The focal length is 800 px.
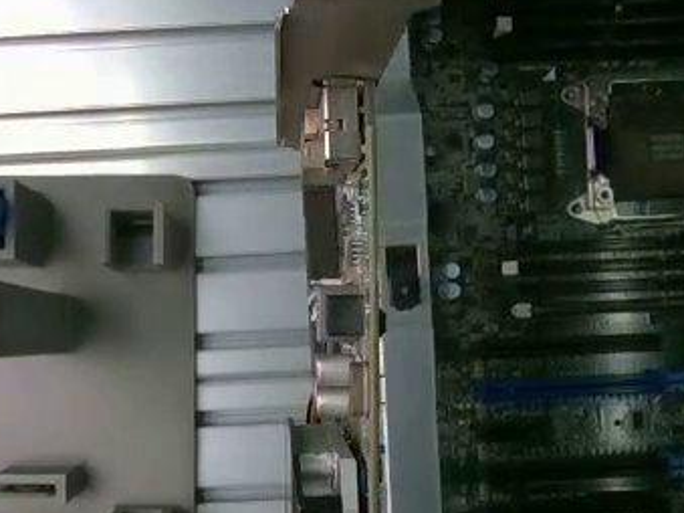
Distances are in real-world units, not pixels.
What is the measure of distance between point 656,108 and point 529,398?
0.16 m

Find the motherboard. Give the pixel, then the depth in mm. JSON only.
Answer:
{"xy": [654, 291], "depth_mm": 403}

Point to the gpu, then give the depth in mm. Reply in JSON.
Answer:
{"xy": [342, 350], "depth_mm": 158}

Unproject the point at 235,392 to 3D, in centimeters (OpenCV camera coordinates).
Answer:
(-5.6, 7.1, 40.6)

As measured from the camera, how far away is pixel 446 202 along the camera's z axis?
1.316 feet

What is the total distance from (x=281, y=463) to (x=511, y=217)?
0.17 meters

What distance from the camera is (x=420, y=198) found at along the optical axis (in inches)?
9.75

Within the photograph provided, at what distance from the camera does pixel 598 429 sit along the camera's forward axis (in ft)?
1.30

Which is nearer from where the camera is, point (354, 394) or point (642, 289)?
point (354, 394)

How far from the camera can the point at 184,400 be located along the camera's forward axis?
0.40 meters

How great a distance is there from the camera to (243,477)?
0.40m

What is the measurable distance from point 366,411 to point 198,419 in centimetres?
27.5

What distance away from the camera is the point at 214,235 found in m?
0.41

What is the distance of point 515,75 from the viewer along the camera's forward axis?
40.9 cm

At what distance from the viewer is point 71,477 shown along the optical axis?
14.84 inches

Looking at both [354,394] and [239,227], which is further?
[239,227]

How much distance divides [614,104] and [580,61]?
2.7cm

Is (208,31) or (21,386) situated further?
(208,31)

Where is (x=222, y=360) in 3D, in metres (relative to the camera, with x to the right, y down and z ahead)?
(-0.062, 0.054, 0.407)
